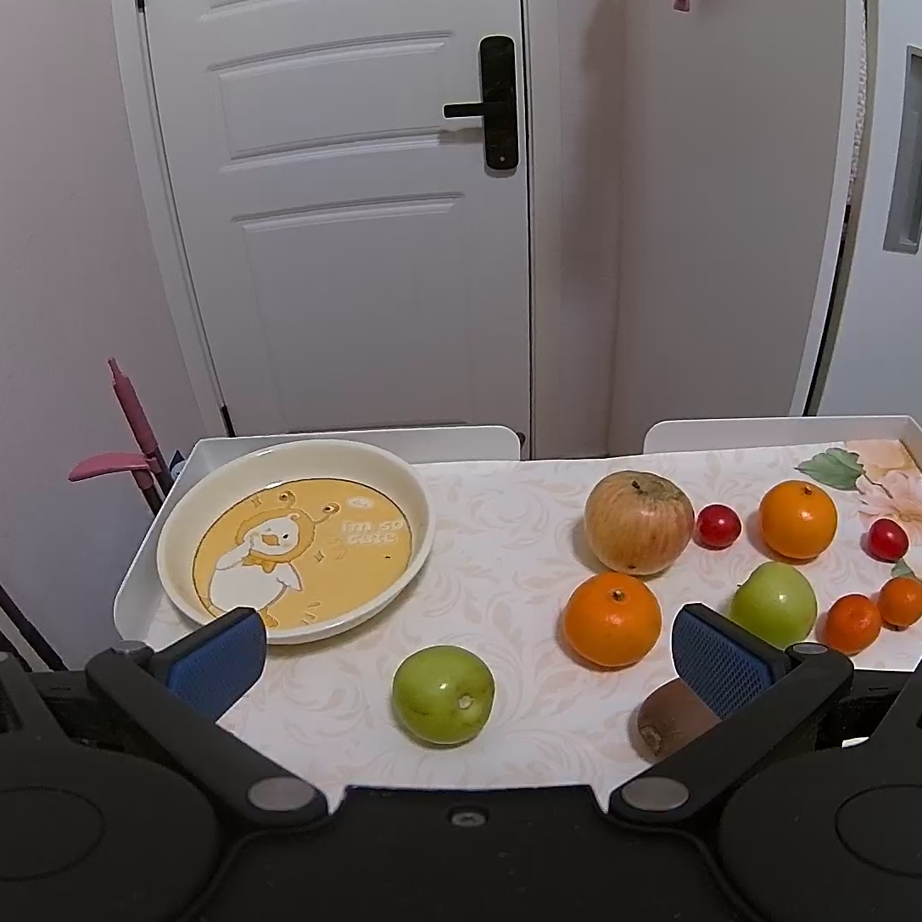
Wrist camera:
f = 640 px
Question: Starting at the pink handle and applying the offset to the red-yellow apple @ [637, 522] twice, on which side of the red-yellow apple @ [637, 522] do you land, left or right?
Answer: right

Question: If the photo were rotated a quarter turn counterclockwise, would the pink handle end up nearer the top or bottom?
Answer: bottom

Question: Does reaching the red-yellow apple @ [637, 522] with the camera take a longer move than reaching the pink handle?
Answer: no

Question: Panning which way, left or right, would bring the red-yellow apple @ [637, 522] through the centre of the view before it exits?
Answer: right

